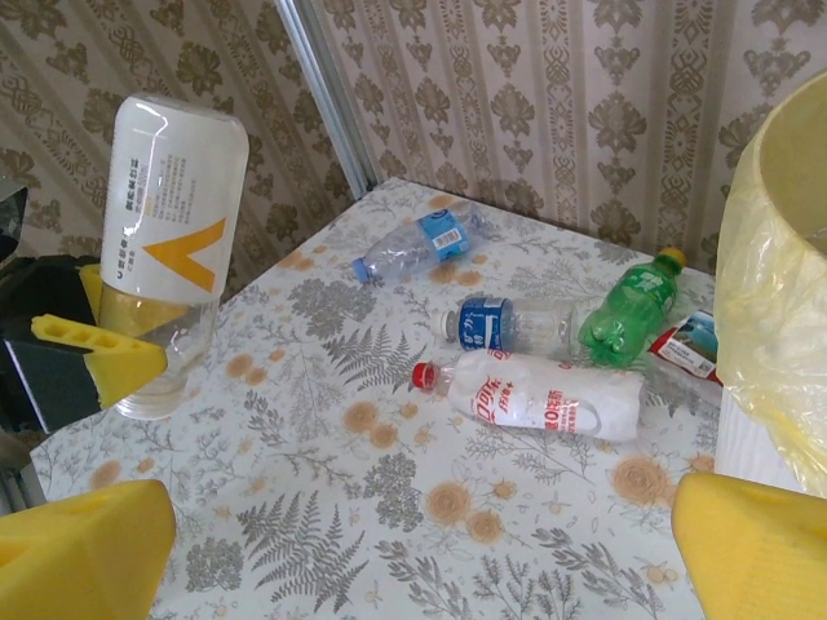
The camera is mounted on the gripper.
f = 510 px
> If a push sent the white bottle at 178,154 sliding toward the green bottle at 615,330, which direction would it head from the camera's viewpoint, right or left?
right
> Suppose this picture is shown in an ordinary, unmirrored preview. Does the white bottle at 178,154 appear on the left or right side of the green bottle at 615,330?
left
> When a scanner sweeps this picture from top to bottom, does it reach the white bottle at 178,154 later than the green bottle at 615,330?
no
